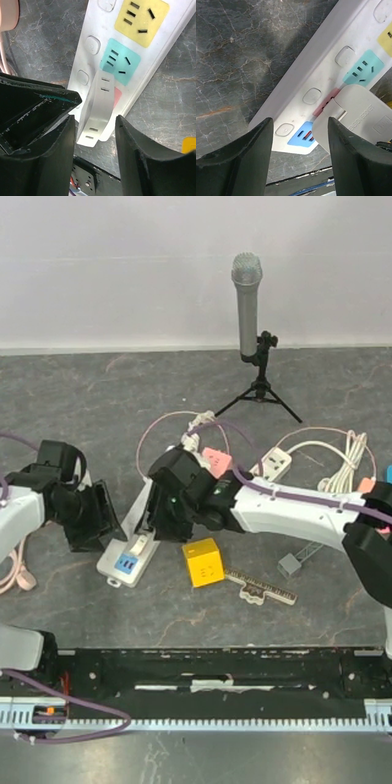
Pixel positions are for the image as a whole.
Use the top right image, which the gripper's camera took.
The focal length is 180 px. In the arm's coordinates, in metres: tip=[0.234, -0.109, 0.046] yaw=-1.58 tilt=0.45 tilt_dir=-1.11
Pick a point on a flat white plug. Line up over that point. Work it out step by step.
Flat white plug: pixel (357, 118)
Where the gripper would land: (295, 113)
Error right in the image ≈ 0.043 m
Error up in the image ≈ 0.002 m
Image right, in the arm's axes = (cos(yaw), sin(yaw)) = (cos(-1.58), sin(-1.58)) = (-0.009, -1.000)
Image up, in the arm's axes = (-sin(yaw), cos(yaw)) = (1.000, -0.009)
Move = error right · image right + error up · image up = 0.043 · (-0.009, -1.000) + 0.002 · (1.000, -0.009) = (0.002, -0.043) m
New position = tip + move = (0.234, -0.109) + (0.002, -0.043) = (0.236, -0.152) m
Length of the move = √(0.002² + (-0.043)²) = 0.043 m
Lined up before the move (within 0.02 m)? 0.043 ≥ 0.02, so no
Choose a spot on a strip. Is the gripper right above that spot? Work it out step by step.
Strip: pixel (330, 77)
Where the gripper would land: (295, 113)
Error right in the image ≈ 0.031 m
Error up in the image ≈ 0.030 m
Image right, in the arm's axes = (cos(yaw), sin(yaw)) = (cos(-1.58), sin(-1.58)) = (-0.009, -1.000)
Image up, in the arm's axes = (-sin(yaw), cos(yaw)) = (1.000, -0.009)
Move = error right · image right + error up · image up = 0.031 · (-0.009, -1.000) + 0.030 · (1.000, -0.009) = (0.030, -0.031) m
New position = tip + move = (0.234, -0.109) + (0.030, -0.031) = (0.264, -0.140) m
Length of the move = √(0.030² + (-0.031)²) = 0.043 m
Lined up (within 0.02 m)? 0.043 ≥ 0.02, so no
